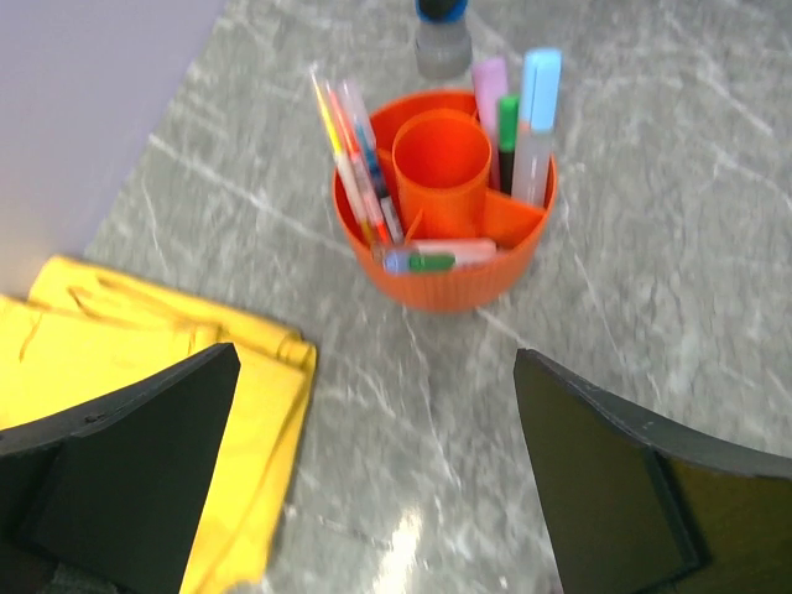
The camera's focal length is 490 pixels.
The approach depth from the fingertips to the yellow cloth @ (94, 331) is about 5.8 inches.
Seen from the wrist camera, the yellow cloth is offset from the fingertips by 9.5 inches left.
